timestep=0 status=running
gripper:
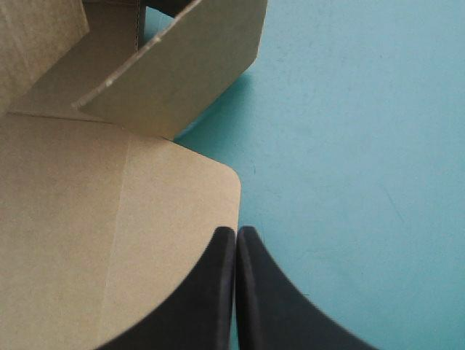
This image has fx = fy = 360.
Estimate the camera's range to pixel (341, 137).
0.313 m
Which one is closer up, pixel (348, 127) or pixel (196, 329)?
pixel (196, 329)
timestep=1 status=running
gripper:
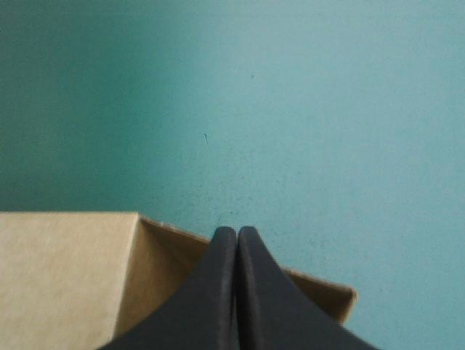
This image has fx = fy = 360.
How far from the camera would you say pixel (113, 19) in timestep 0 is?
0.327 m
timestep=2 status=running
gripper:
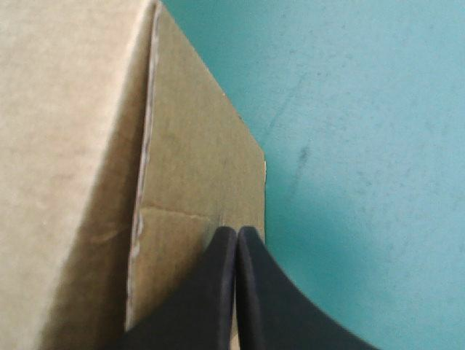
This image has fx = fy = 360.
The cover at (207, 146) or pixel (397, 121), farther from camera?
pixel (397, 121)
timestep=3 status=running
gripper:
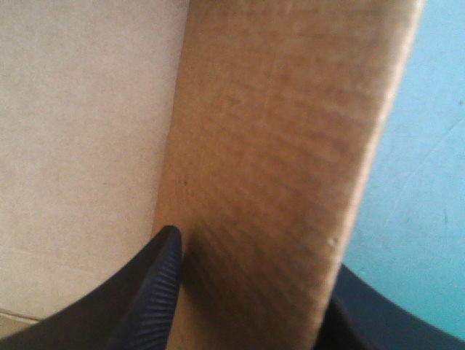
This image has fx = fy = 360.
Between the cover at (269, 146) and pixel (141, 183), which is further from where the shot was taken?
pixel (141, 183)
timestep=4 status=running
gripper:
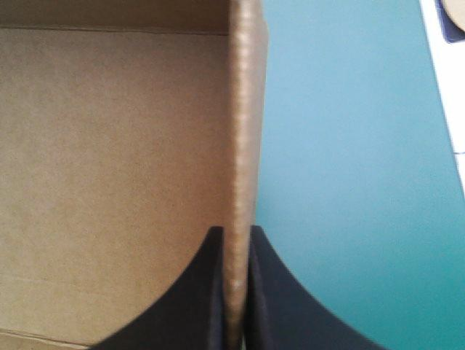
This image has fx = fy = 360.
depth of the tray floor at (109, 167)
0.184 m
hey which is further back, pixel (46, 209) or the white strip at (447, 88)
the white strip at (447, 88)
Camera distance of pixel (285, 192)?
0.281 m
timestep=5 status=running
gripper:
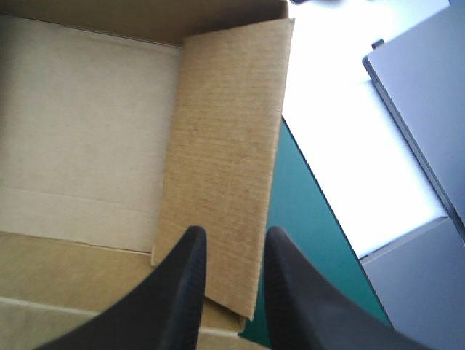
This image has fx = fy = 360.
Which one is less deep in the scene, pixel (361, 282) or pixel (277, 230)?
pixel (277, 230)
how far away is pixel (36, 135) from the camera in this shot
0.306 m
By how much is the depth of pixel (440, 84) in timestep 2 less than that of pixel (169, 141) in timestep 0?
0.071 m
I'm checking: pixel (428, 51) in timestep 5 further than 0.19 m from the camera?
yes
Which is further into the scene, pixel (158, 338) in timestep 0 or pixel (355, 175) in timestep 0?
pixel (355, 175) in timestep 0
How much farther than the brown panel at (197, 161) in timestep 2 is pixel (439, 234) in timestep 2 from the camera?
0.109 m
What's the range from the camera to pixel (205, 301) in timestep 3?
0.112 m
